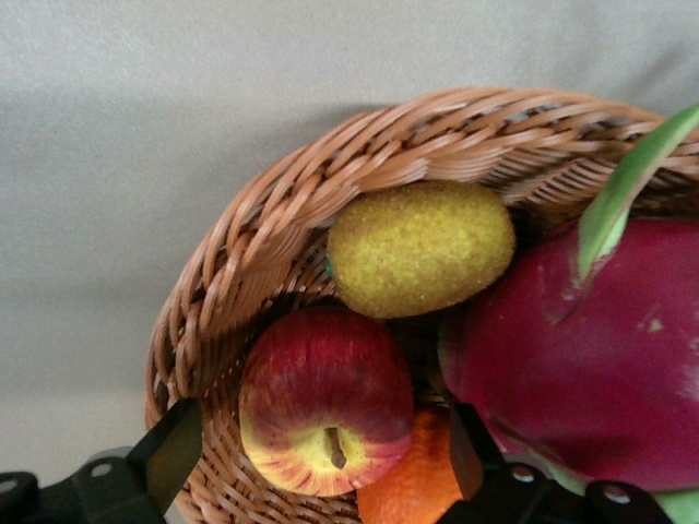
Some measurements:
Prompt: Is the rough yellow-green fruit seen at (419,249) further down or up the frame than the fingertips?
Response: up

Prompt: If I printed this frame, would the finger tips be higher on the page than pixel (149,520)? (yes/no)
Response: yes

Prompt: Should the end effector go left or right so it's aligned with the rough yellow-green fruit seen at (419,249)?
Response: right

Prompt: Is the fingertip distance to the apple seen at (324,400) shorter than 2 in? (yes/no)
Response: yes

